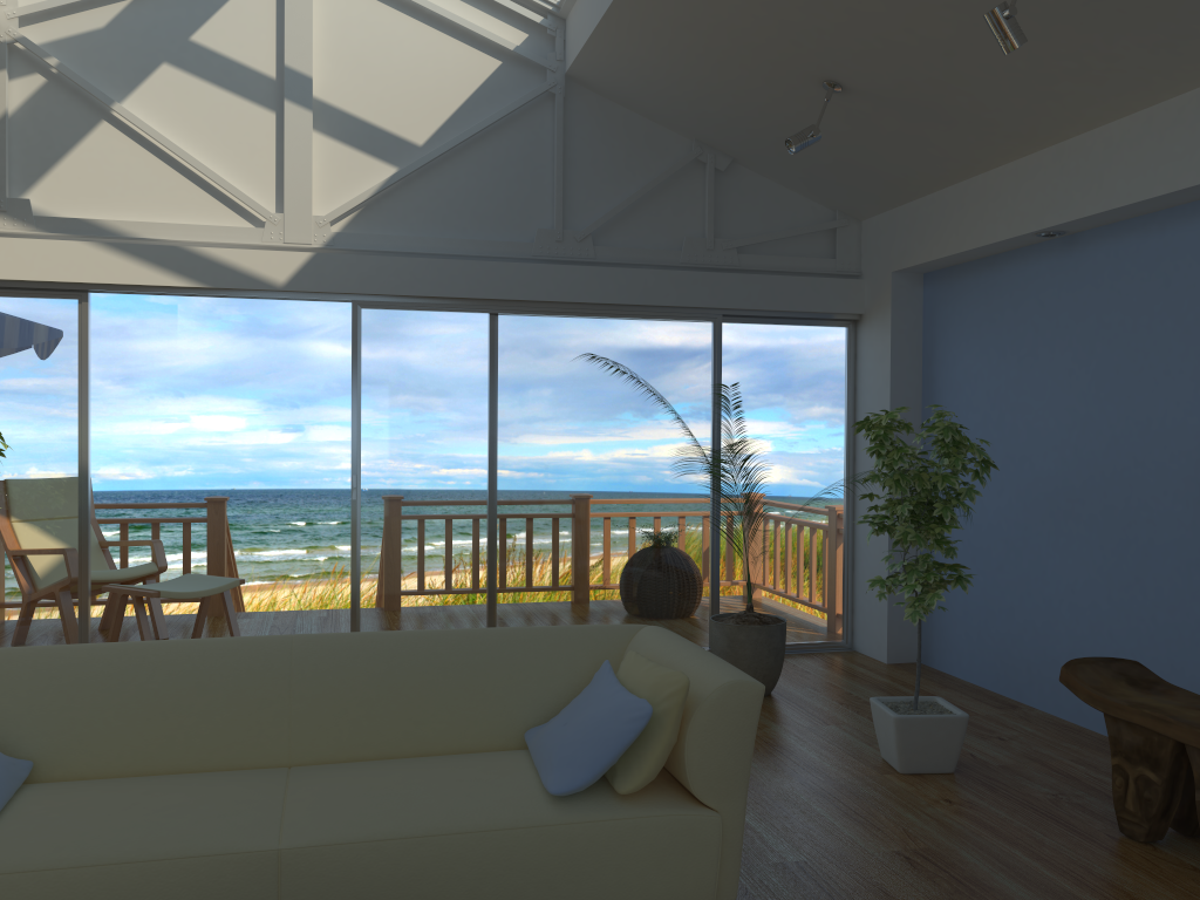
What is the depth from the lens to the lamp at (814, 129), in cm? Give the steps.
Opposite edges: (838, 83), (791, 154)
Physical size across the line of sight ≈ 39.0 cm
Size in the image = √((838 - 791)² + (154 - 83)²) = 85 px
Focal length ≈ 1040 px
Distance from the camera = focal length × physical size / size in the image = 1040 × 39.0 / 85 = 477.2 cm
